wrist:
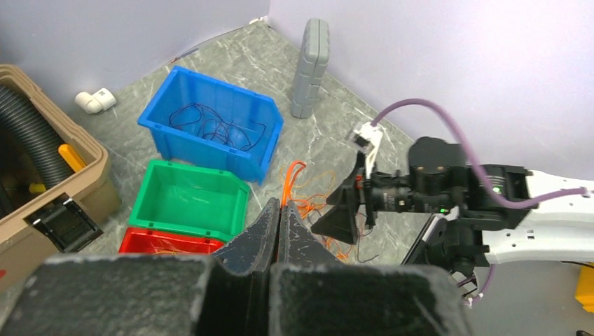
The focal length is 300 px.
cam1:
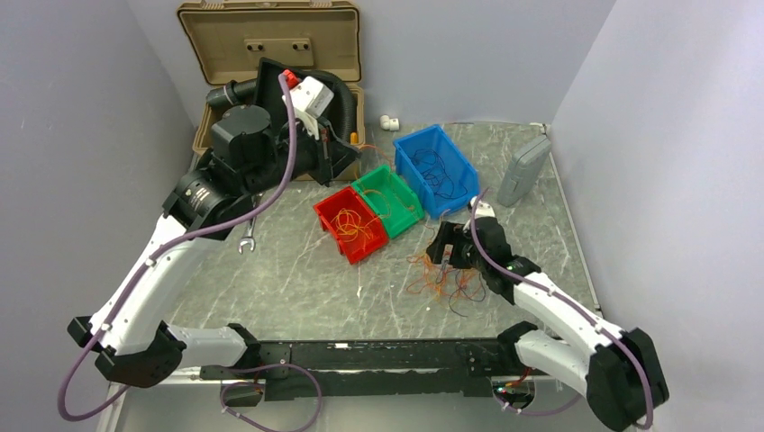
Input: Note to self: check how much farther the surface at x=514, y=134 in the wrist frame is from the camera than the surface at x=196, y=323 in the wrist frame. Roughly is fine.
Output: 63 centimeters
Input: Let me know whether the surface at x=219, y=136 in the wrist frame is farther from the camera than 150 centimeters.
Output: No
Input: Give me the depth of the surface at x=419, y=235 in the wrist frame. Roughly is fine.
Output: 66 centimeters
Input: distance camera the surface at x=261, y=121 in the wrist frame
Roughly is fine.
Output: 66 centimeters
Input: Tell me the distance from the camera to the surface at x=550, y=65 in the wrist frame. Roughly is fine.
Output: 55 centimeters
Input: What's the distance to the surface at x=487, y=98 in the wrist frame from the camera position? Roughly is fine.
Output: 65 centimeters
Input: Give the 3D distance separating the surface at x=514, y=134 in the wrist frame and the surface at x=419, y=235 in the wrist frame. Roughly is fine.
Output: 31 centimeters
